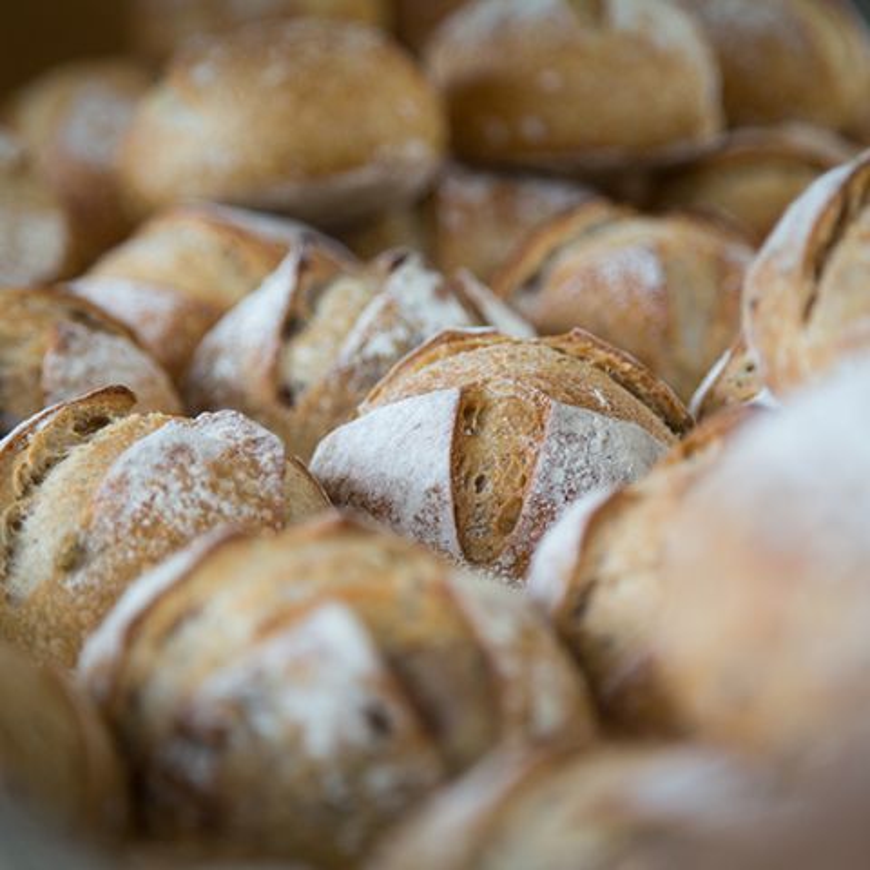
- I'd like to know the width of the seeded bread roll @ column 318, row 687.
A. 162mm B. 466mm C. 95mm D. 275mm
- C
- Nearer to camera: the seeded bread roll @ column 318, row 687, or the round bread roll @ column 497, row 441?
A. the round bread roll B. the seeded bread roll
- B
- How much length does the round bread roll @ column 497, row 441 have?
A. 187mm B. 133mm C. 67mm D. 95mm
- D
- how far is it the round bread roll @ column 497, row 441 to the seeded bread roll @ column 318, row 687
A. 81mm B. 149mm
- B
